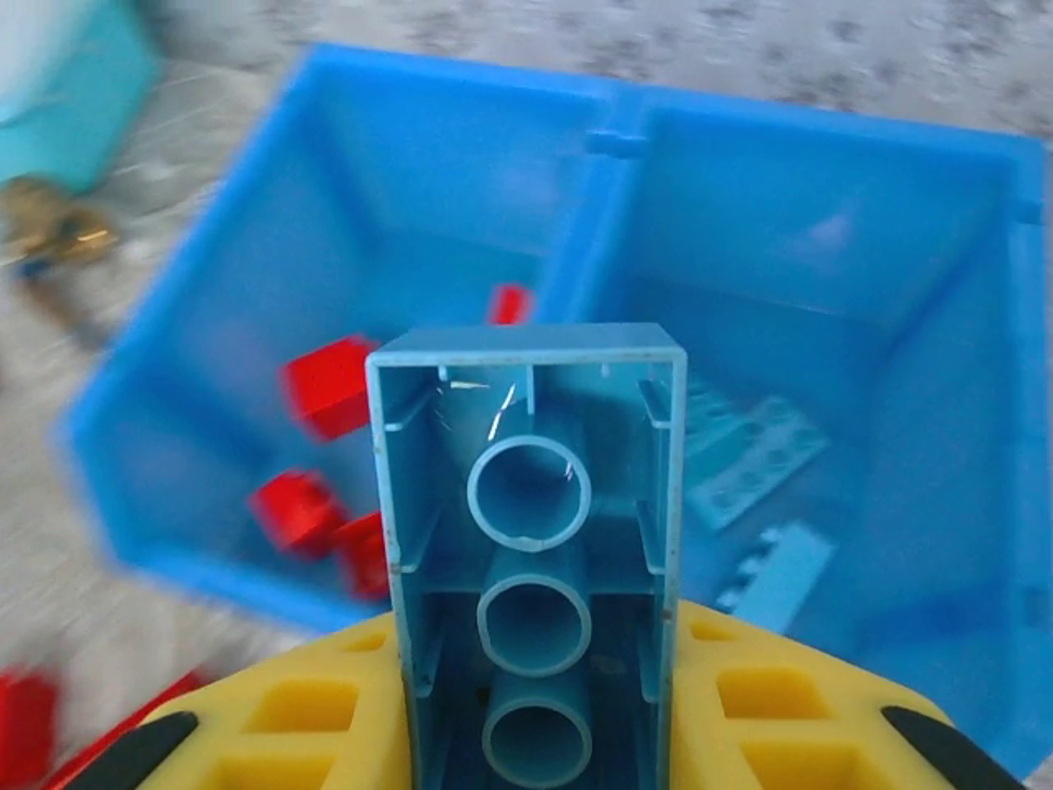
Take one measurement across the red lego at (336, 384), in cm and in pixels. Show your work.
True span ~ 4.3 cm
Edge pixels: (322, 347), (354, 428)
Span in pixels = sqrt((354 - 322)**2 + (428 - 347)**2) = 87 px
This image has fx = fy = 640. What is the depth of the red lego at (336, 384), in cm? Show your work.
Distance = focal length * true span / span in pixels = 640 * 4.3 / 87 = 31.6 cm
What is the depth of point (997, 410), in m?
0.199
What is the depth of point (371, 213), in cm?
35.8
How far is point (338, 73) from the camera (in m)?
0.290
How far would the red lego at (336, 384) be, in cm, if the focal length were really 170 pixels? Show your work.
Distance = focal length * true span / span in pixels = 170 * 4.3 / 87 = 8.4 cm
